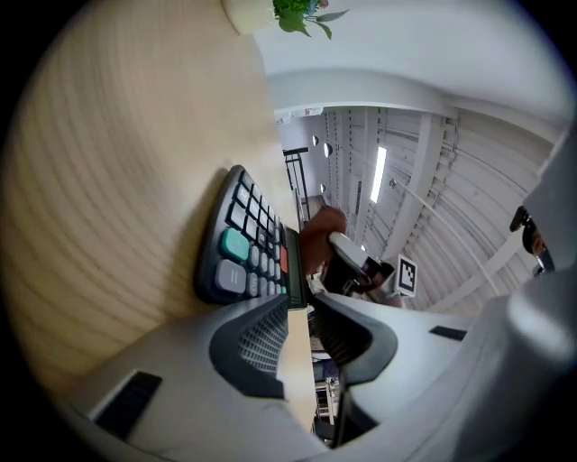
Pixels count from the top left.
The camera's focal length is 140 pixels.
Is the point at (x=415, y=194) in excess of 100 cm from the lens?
yes

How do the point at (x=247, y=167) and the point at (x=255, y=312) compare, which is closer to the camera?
point at (x=255, y=312)

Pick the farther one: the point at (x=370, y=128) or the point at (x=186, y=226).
point at (x=370, y=128)

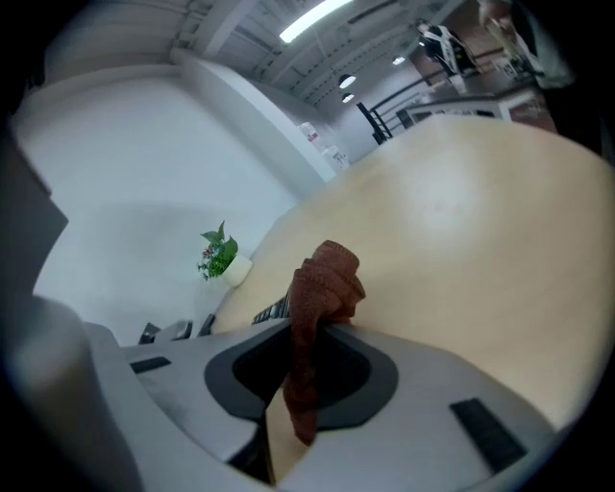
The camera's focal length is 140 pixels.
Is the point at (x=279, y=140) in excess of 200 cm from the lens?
no

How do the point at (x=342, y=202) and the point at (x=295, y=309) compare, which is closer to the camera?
point at (x=295, y=309)

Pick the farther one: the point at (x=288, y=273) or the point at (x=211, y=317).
point at (x=211, y=317)

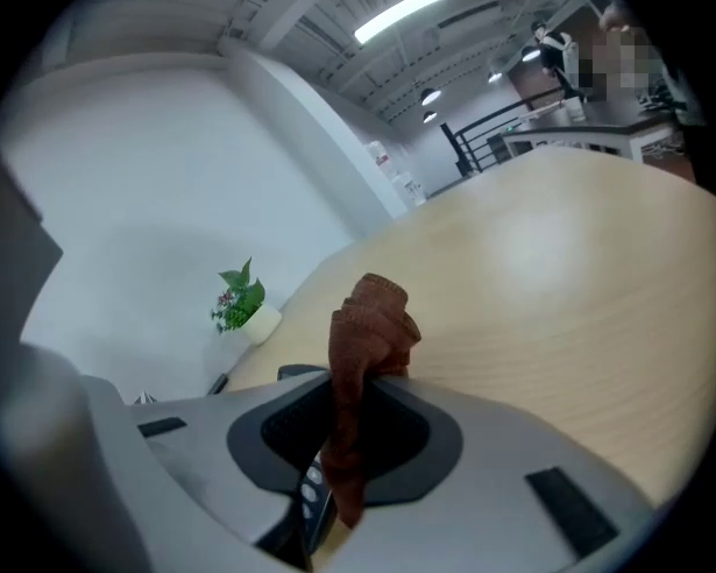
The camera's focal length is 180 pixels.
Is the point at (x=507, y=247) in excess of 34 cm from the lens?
no

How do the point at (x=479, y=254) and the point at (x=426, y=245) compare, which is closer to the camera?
point at (x=479, y=254)

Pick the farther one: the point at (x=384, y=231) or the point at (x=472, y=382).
point at (x=384, y=231)

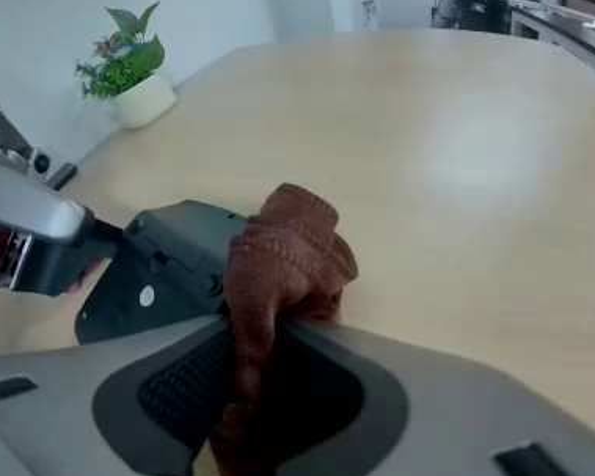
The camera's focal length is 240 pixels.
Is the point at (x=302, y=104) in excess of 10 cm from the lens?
yes

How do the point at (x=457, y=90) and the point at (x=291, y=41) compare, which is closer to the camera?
point at (x=457, y=90)

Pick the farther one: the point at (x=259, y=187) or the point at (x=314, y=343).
point at (x=259, y=187)

